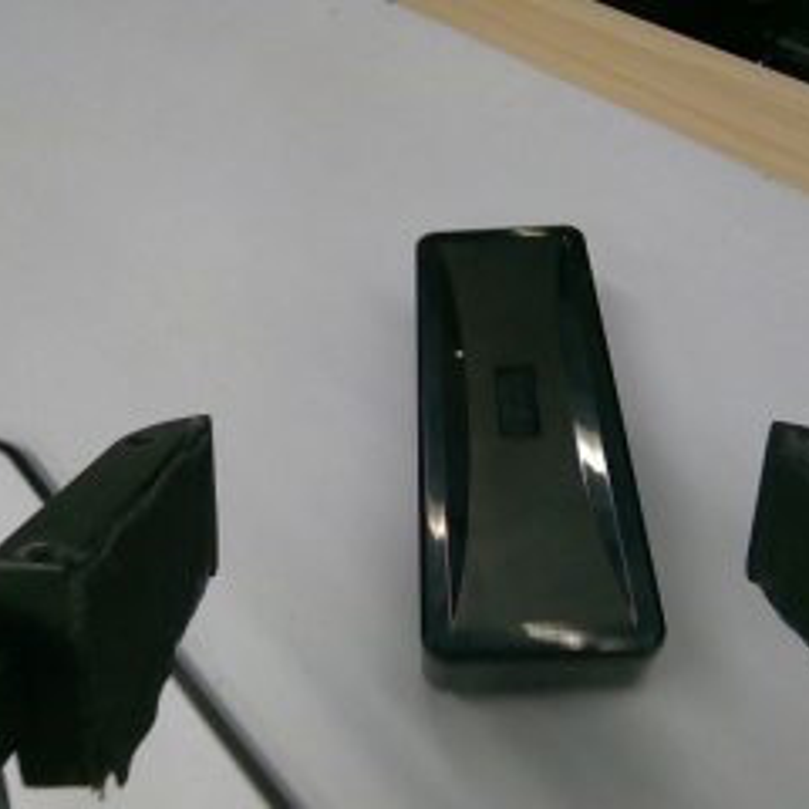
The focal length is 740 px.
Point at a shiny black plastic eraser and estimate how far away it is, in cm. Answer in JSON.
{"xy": [537, 571], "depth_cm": 15.3}
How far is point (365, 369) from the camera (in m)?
0.223
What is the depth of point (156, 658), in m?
0.077
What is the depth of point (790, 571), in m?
0.089
